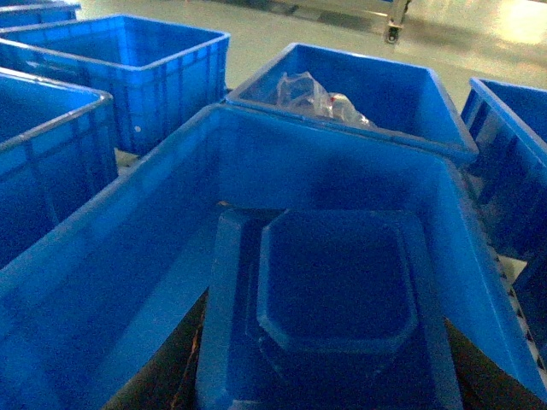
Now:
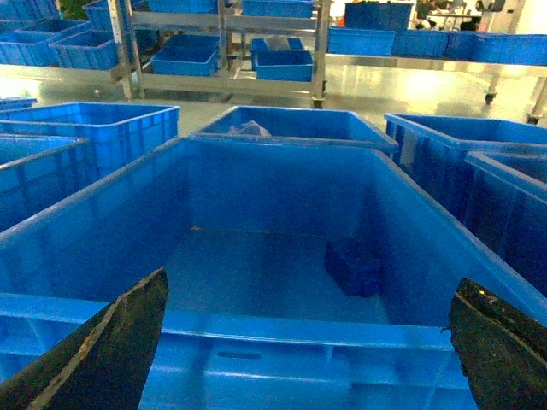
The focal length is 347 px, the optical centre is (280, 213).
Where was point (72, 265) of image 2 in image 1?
[56, 309]
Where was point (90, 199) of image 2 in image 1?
[82, 229]
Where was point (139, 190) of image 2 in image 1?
[154, 189]
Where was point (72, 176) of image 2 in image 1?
[92, 142]
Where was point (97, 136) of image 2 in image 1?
[129, 80]
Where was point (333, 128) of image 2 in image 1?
[403, 87]
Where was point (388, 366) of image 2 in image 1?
out of view
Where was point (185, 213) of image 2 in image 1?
[213, 189]
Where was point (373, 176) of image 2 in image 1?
[435, 194]
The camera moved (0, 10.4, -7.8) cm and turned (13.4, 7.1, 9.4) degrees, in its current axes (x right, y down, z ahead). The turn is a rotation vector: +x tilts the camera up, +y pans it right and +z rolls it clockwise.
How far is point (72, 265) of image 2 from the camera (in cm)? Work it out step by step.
In image 1: (56, 309)
Lens distortion: small
With the camera's turn undone = (56, 309) rotated by (-13.4, -7.1, -9.4) degrees = (-13, 469)
Parallax in y = 469 − 265 = 204 px
Pixels from centre = 469 − 213 = 256 px
Depth = (focal length × move down − pixels from centre × move ahead) / parallax = (347 × 10.4 − 256 × (-7.8)) / 204 = (3608.8 − (-1996.8)) / 204 = 5605.6 / 204 = 27.5 cm
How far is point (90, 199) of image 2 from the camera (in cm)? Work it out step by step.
In image 1: (82, 229)
Lens distortion: small
With the camera's turn undone = (82, 229) rotated by (-13.4, -7.1, -9.4) degrees = (21, 359)
Parallax in y = 359 − 199 = 160 px
Pixels from centre = 359 − 213 = 146 px
Depth = (focal length × move down − pixels from centre × move ahead) / parallax = (347 × 10.4 − 146 × (-7.8)) / 160 = (3608.8 − (-1138.8)) / 160 = 4747.6 / 160 = 29.7 cm
